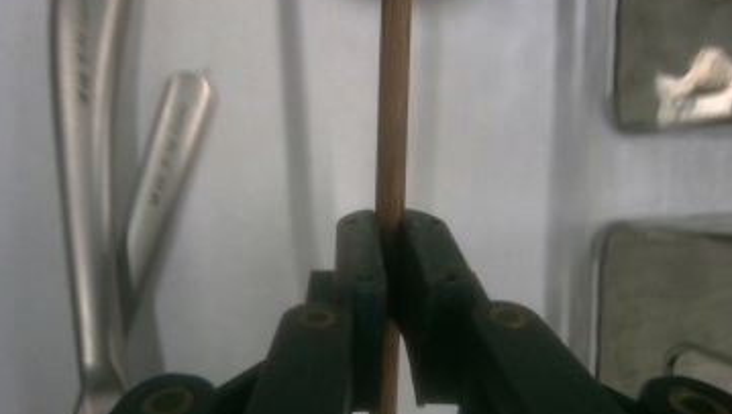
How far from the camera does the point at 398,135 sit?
0.287ft

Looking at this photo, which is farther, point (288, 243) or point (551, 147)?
point (551, 147)

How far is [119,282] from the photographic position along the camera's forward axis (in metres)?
0.119

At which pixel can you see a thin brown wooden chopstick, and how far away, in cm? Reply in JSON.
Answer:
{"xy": [390, 94], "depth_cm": 8.6}

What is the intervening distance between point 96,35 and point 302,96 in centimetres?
5.7

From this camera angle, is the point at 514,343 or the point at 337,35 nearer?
the point at 514,343

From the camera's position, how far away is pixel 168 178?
0.122m

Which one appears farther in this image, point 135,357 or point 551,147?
point 551,147

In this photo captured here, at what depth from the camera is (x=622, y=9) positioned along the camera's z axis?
15.6 centimetres

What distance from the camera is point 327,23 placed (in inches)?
5.31

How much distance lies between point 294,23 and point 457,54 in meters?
0.054

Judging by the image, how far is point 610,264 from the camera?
0.162m

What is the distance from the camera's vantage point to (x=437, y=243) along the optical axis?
8.6 cm

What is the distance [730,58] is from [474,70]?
68 millimetres

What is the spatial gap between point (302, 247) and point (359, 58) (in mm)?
62

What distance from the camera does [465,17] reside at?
0.483ft

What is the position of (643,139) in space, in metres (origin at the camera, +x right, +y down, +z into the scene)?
(0.104, -0.025, 0.170)

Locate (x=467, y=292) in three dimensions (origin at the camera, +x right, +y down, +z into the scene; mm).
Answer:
(16, 14, 72)
